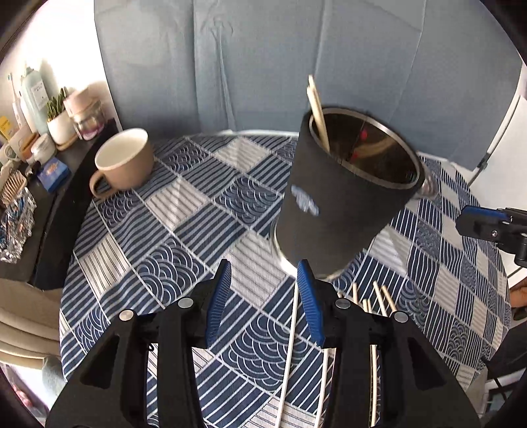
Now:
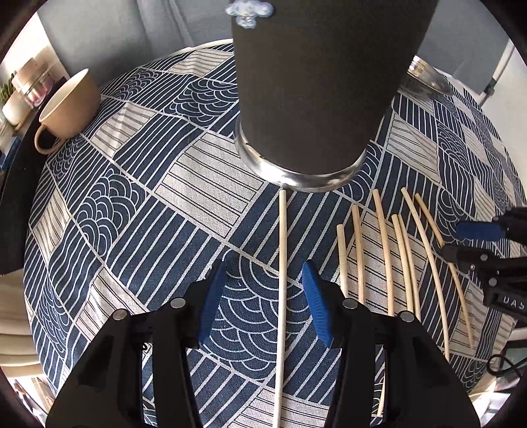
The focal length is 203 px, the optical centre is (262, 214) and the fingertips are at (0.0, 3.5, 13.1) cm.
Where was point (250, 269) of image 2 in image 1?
[273, 327]
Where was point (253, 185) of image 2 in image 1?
[279, 276]
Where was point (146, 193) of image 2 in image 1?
[205, 269]
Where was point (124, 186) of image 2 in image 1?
[186, 258]
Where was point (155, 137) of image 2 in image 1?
[210, 224]
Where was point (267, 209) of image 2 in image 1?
[287, 292]
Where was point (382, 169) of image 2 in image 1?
[362, 268]
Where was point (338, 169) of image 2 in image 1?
[336, 268]
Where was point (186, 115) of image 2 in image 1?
[233, 211]
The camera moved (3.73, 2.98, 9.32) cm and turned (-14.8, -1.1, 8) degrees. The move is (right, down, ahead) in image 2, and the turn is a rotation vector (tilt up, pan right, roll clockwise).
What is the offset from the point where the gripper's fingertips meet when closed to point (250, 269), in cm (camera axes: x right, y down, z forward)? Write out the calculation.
Match in image 1: (273, 327)
Lens distortion: too large to triangulate
Depth ≈ 12.7 cm
Right of the camera = (x - centre x) × depth / focal length = (250 - 262) × 12.7 / 203 = -0.8 cm
Down from the camera = (y - centre y) × depth / focal length = (269 - 214) × 12.7 / 203 = 3.4 cm
Offset = (right, down, depth) - fingertips = (-0.8, 3.4, 12.7) - (0.0, 3.5, 13.1) = (-0.8, -0.1, -0.4) cm
Is that point where the fingertips would close? yes
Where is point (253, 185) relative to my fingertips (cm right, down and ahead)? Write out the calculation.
Match in image 1: (279, 276)
Lens distortion: small
With the camera's turn undone = (279, 276) rotated by (14.8, 1.1, -8) degrees = (287, 219)
Shift in x = 287 - 253 = 34 px
Pixels from centre = 287 - 262 = 25 px
Depth = (focal length × move right - pixels from centre × move ahead) / shift = (203 × 3.73 - 25 × 9.32) / 34 = (757.19 - 233) / 34 = 524.19 / 34 = 15.4 cm
Right of the camera = (x - centre x) × depth / focal length = (253 - 262) × 15.4 / 203 = -0.7 cm
Down from the camera = (y - centre y) × depth / focal length = (185 - 214) × 15.4 / 203 = -2.2 cm
Offset = (right, down, depth) - fingertips = (-0.7, -2.2, 15.4) - (0.0, 3.5, 13.1) = (-0.7, -5.7, 2.3) cm
Is that point where the fingertips would close? no
